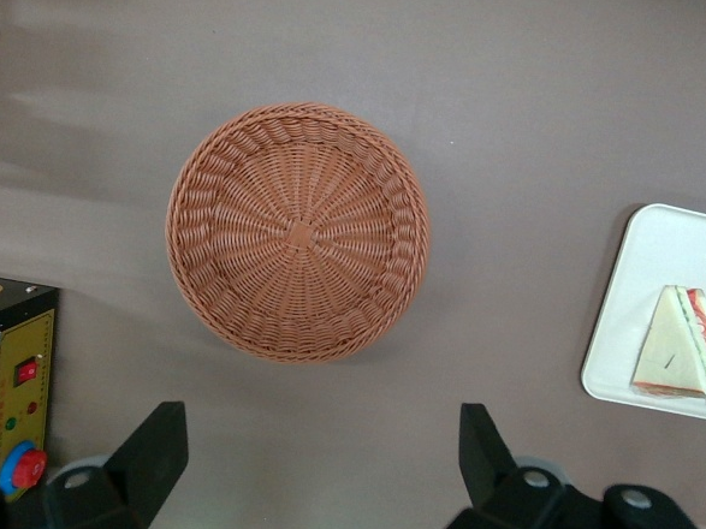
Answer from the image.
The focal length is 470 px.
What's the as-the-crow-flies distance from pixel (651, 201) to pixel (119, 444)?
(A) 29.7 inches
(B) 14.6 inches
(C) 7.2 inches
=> (A) 29.7 inches
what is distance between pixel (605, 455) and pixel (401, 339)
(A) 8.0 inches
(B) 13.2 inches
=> (B) 13.2 inches
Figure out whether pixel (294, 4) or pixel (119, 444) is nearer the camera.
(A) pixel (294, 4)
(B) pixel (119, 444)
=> (A) pixel (294, 4)
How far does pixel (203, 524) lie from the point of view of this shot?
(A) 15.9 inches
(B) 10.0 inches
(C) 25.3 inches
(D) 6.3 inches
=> (C) 25.3 inches
